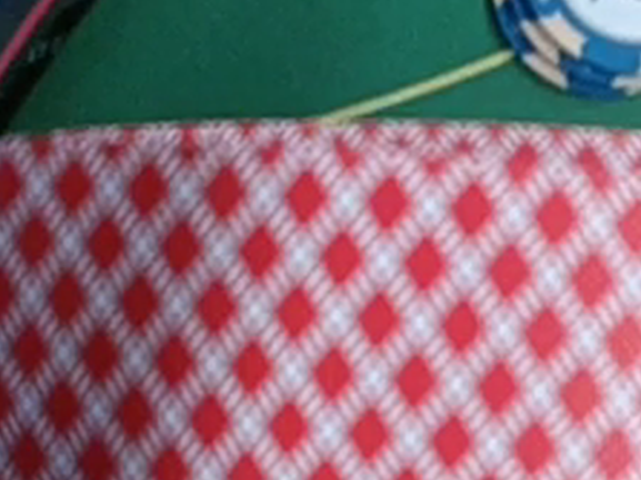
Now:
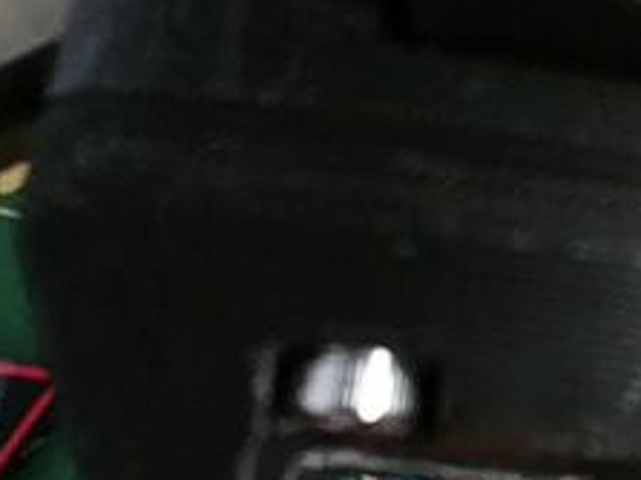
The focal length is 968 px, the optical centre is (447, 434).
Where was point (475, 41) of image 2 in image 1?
out of view
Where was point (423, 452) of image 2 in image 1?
moved
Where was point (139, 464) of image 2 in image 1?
moved
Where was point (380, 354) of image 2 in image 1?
out of view
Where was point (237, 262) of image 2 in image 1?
out of view
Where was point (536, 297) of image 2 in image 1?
out of view
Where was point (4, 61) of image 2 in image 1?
out of view
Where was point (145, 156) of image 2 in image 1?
out of view
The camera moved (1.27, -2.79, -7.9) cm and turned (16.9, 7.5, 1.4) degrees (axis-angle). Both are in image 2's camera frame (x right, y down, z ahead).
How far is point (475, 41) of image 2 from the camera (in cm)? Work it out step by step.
Match in image 1: out of view, so can't triangulate
Depth by eye ≈ 4.5 cm
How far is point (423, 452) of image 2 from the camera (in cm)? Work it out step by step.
Match in image 1: it moved, so can't triangulate
Depth by eye ≈ 5.4 cm
